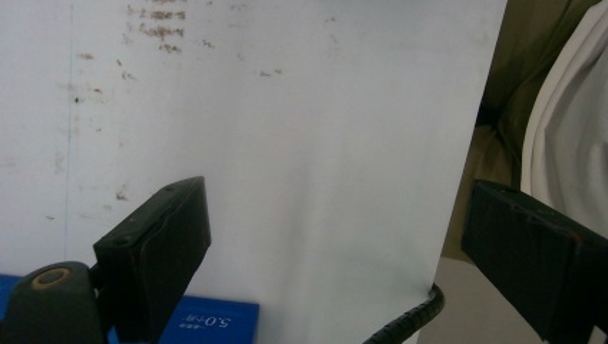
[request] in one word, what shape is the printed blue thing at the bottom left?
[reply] rectangular
[request] how about the spot at x=220, y=324, is it farther than 470 millimetres from the camera
Answer yes or no.
[reply] no
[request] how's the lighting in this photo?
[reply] fairly dim and dull
[request] Depth of pixel x=521, y=235 from the viewer? (Unit: millimeters) A rough figure will do. Answer in a sentence.
[reply] In camera coordinates, pixel x=521, y=235 has a depth of 72 millimetres.
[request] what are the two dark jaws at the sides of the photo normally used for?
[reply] gripping and holding things
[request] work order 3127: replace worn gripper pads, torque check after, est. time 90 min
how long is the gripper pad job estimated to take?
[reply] 90 min
